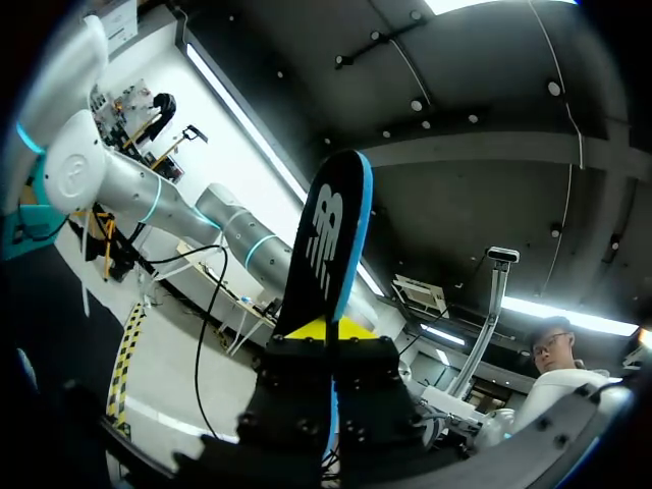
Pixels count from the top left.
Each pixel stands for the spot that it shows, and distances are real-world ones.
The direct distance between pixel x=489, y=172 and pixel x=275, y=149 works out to 8.7 feet.
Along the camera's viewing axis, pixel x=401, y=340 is 18.8 feet out.
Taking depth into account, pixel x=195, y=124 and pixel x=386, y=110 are 8.4 feet apart.
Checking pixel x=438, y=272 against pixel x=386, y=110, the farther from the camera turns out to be pixel x=438, y=272.
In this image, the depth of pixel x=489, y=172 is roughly 5.6 feet.
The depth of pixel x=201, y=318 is 8.8 feet.
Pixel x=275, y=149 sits 8.8 feet from the camera.
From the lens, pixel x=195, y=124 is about 7.4 feet away.
